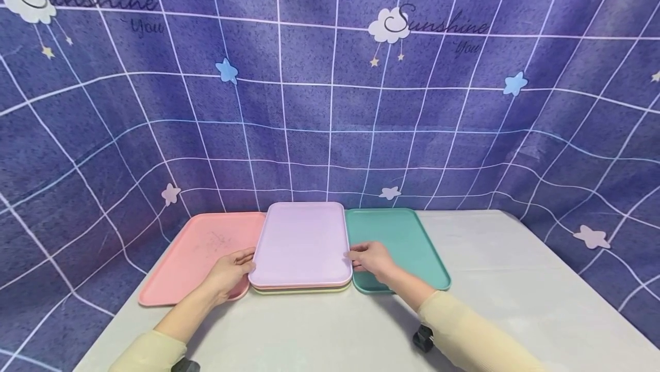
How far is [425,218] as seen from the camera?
73.5cm

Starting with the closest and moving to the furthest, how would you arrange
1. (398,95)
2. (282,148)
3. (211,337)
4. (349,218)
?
(211,337) → (398,95) → (282,148) → (349,218)

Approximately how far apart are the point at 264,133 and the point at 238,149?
0.094 metres

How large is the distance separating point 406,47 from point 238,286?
25.12 inches

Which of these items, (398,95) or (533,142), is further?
(533,142)

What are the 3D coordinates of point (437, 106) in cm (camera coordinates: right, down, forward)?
(23.7, -20.6, 57.6)

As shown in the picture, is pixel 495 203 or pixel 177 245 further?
pixel 495 203

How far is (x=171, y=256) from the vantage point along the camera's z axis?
610 millimetres

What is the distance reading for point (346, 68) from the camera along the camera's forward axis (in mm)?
497

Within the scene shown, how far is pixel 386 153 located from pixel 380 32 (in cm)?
28.5

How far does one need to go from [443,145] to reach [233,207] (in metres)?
0.635

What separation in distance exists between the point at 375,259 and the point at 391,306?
11.5 cm

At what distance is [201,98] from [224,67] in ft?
0.319

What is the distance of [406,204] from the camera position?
0.758 meters

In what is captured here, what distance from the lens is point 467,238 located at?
666 mm

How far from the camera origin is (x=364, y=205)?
0.758 meters

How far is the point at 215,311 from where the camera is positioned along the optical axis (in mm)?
491

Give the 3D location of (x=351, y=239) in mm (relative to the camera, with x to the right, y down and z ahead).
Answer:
(41, 155, 648)

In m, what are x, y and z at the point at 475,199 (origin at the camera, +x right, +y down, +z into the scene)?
(0.440, 0.048, 0.775)

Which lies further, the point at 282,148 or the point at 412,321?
the point at 282,148

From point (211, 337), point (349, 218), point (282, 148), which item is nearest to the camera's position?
point (211, 337)

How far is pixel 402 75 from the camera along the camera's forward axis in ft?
1.670

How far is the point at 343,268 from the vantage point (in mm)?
545
